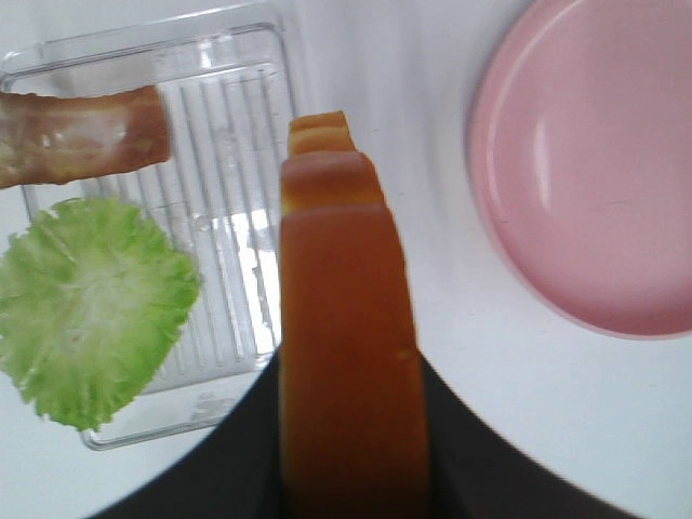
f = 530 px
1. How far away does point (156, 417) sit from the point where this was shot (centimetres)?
31.7 centimeters
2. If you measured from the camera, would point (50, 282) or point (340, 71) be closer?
point (50, 282)
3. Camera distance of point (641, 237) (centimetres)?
30.9 centimeters
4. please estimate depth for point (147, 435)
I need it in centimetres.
31.6 centimeters
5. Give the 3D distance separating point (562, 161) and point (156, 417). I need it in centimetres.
27.8 centimeters
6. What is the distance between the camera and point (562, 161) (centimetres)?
30.2 centimeters
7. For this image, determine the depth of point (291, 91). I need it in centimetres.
29.5 centimeters
